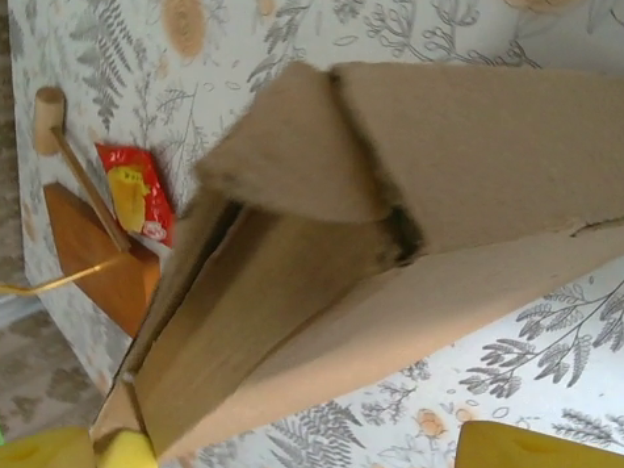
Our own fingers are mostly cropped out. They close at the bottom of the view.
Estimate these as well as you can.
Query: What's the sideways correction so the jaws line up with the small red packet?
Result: 10.4 cm left
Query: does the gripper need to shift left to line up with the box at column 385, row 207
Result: No
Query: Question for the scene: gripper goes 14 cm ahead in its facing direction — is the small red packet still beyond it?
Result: Yes
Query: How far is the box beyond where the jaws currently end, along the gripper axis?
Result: 0.9 cm
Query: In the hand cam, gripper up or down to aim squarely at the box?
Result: Up
